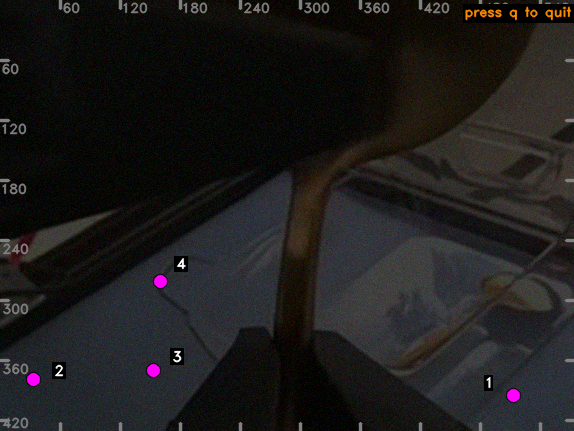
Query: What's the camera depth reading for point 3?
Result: 21.3 inches
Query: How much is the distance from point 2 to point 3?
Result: 3.9 inches
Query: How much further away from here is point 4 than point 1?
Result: 6.8 inches
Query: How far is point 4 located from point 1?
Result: 12.1 inches
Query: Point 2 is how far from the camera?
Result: 22.0 inches
